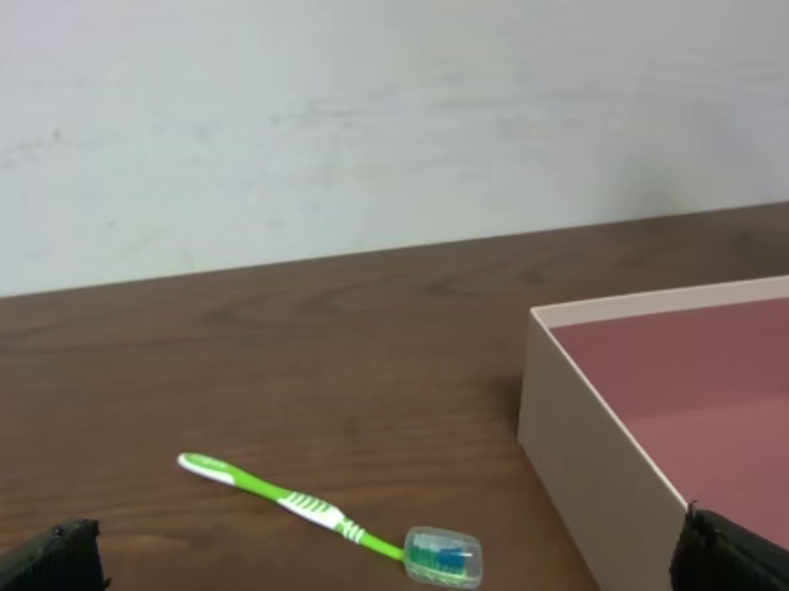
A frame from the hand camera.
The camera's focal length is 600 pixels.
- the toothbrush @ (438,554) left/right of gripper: right
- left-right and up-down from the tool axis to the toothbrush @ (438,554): right 3.0 cm / down 14.2 cm
